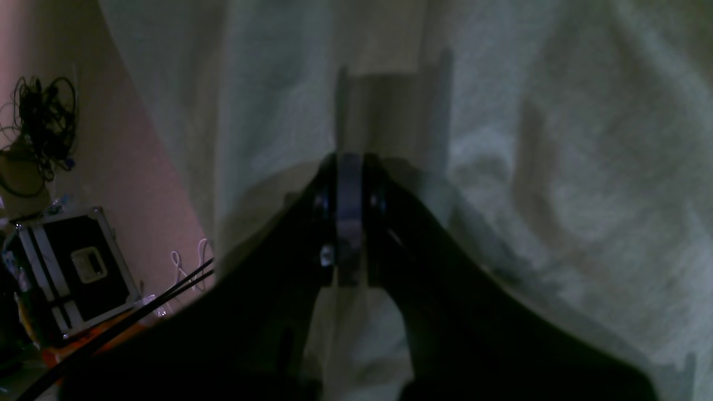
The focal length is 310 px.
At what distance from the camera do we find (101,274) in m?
1.389
